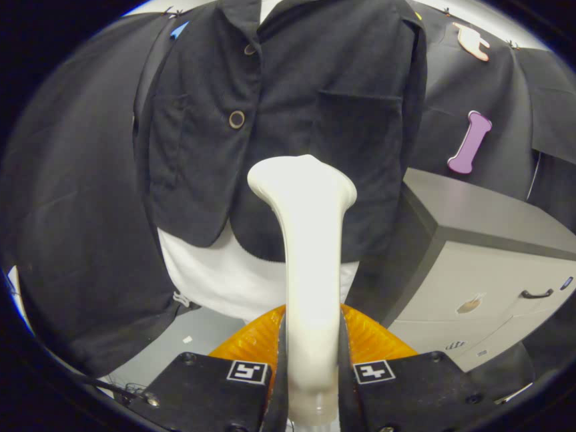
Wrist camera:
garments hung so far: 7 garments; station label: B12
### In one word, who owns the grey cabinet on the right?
Unknown; the photo can't tell.

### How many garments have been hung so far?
7 garments

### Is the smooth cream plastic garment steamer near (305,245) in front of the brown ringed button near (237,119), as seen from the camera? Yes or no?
yes

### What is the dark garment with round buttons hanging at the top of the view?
It is a dark jacket.

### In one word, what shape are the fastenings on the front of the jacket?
Round

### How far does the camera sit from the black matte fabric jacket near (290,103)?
about 21.6 cm

